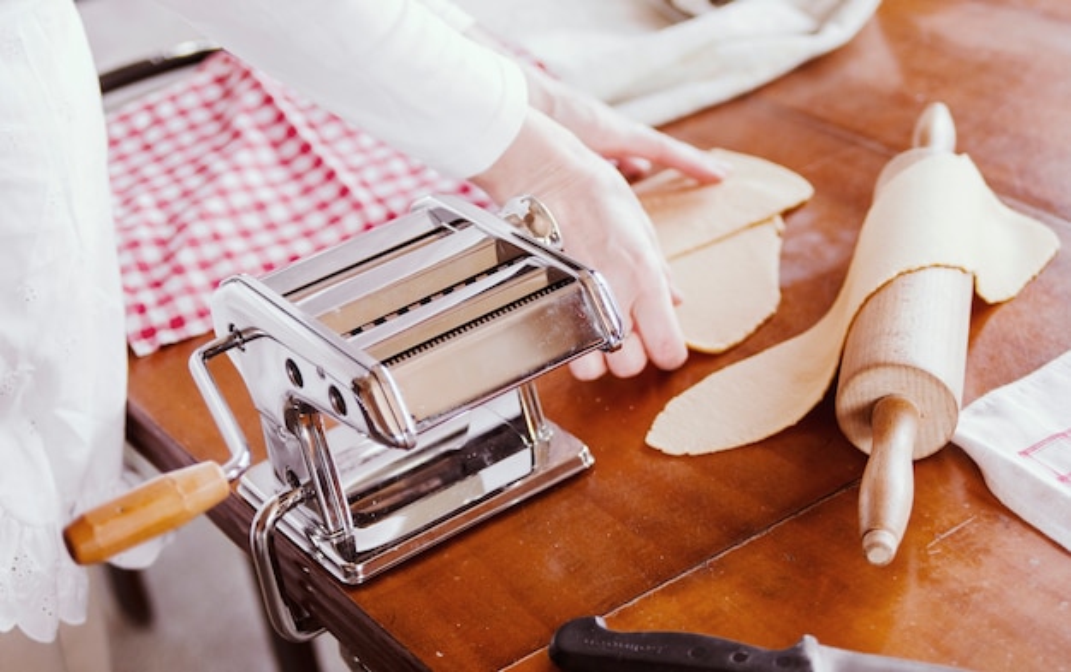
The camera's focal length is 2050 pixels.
the wooden rolling pin @ (905, 370) physical width = 0.07 m
more distant of the wooden rolling pin @ (905, 370) / the red and white checkered cloth @ (238, 192) = the red and white checkered cloth
far object the wooden handle knob @ (888, 479) vs the rolled pasta dough sheet @ (883, 252) = the rolled pasta dough sheet
breadth of the wooden handle knob @ (888, 479) = 0.03 m
the pasta machine roller @ (402, 382) width (real) = 0.20 m
